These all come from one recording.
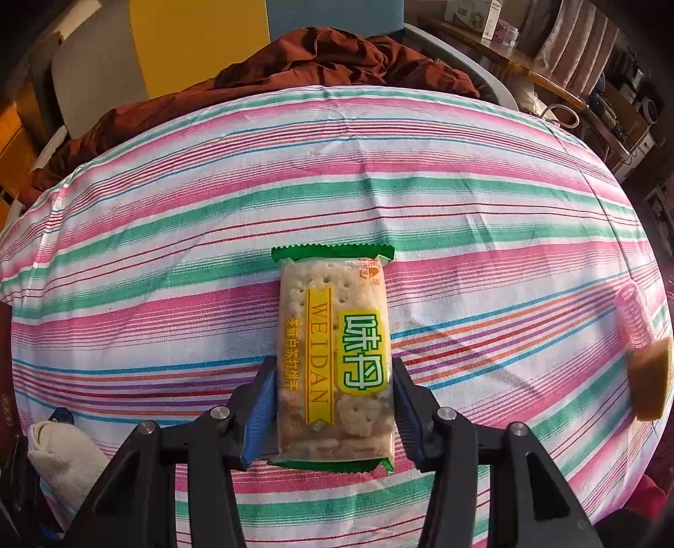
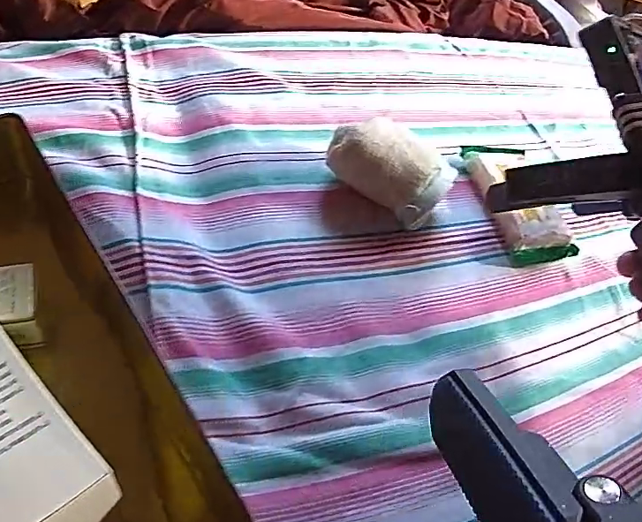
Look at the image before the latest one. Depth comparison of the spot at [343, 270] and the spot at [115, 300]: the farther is the spot at [115, 300].
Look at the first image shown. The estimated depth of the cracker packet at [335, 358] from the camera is 103 millimetres.
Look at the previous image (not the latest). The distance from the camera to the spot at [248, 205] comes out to 168 millimetres.
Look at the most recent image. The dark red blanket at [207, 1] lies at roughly 453 millimetres from the camera.
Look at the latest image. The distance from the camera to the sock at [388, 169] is 323 millimetres.
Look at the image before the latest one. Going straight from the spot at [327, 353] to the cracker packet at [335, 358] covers 4 millimetres.
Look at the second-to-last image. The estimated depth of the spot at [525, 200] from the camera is 178 millimetres.
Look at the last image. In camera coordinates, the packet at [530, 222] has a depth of 349 millimetres.
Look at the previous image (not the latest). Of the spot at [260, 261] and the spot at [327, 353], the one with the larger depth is the spot at [260, 261].
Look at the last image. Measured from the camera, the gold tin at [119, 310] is 215 millimetres away.
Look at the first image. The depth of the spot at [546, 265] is 156 millimetres.
